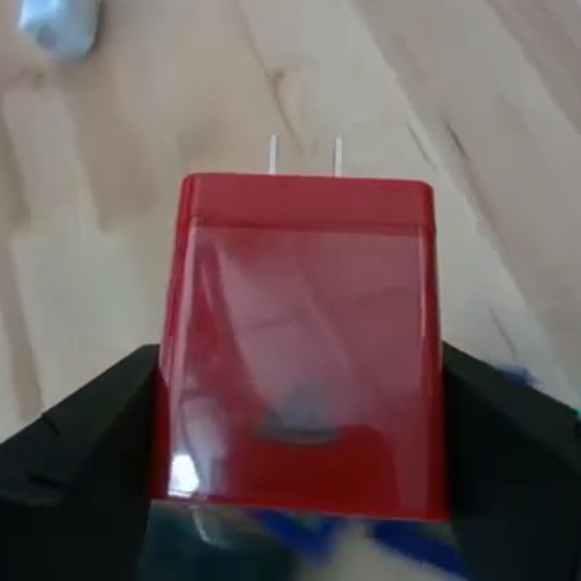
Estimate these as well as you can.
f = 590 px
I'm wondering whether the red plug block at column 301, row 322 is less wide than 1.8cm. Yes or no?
no
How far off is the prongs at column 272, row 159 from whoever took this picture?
22.5cm
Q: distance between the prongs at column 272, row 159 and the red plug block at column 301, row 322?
14.3cm
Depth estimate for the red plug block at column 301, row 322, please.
9.1cm
